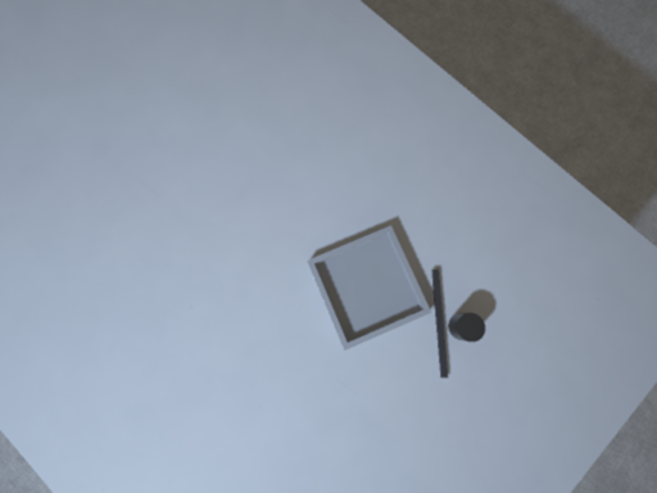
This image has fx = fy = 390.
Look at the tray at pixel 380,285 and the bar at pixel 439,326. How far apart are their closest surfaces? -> 1.0 centimeters
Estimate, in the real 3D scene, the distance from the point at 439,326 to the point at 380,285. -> 9.4 centimeters
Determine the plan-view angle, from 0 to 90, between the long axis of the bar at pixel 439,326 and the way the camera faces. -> 3°
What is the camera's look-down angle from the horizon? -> 80°
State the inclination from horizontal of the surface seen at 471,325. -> 0°
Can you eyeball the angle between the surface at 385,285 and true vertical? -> 90°
